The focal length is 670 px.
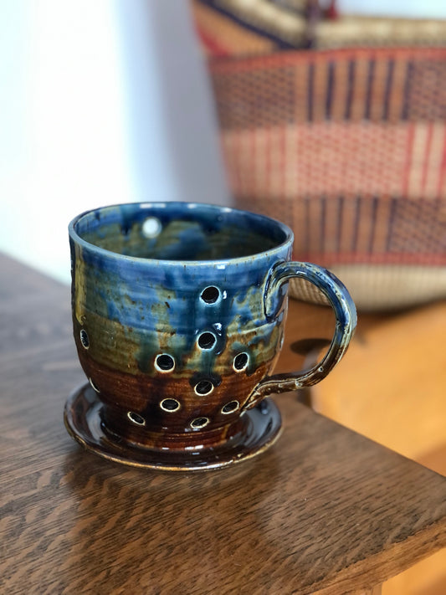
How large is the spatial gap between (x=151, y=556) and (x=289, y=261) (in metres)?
0.15

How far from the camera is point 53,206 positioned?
1.12 metres

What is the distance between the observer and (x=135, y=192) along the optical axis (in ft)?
3.90

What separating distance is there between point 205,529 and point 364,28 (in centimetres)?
64

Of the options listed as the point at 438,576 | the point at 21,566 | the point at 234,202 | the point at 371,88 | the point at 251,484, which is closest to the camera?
the point at 21,566

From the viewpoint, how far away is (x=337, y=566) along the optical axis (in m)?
0.31

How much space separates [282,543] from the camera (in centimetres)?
32

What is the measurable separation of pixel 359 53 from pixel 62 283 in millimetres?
434

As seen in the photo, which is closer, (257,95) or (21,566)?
(21,566)

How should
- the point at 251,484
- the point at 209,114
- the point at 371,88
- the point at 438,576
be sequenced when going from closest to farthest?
the point at 251,484
the point at 438,576
the point at 371,88
the point at 209,114

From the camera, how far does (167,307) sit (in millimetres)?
324

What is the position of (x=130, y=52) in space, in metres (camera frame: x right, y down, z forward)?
(-0.15, -0.41, 1.12)

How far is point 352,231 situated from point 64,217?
501 mm

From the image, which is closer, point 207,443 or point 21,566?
point 21,566

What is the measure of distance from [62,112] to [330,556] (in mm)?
922

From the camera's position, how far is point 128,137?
1.15m

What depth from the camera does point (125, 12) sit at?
1098 millimetres

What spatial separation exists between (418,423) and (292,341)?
40 centimetres

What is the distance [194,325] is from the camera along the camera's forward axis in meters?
0.33

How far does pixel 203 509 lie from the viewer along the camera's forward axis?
0.34 meters

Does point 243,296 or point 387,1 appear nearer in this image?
point 243,296

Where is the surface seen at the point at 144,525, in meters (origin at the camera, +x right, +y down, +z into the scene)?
(-0.04, 0.11, 0.33)

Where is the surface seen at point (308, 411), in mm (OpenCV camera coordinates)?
(58, 77, 456)
